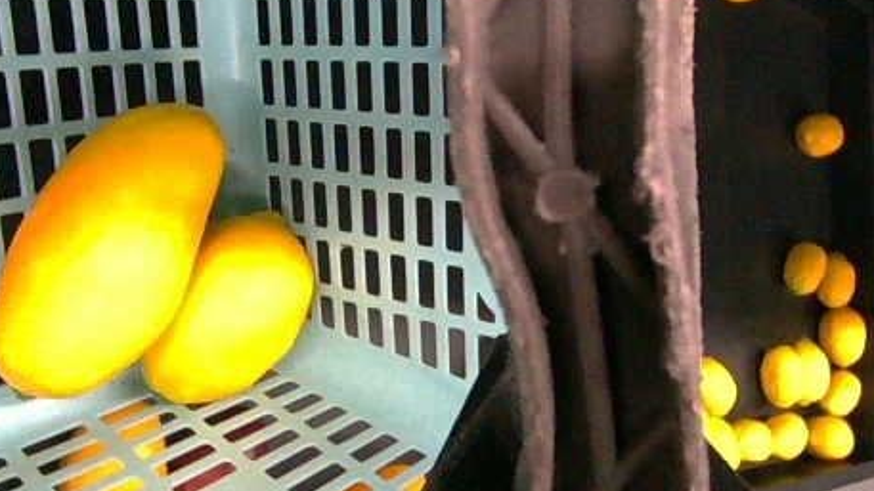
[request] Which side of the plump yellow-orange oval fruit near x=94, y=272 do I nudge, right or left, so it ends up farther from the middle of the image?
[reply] Right
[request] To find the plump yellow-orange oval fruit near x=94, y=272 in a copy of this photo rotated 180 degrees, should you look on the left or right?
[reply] Right
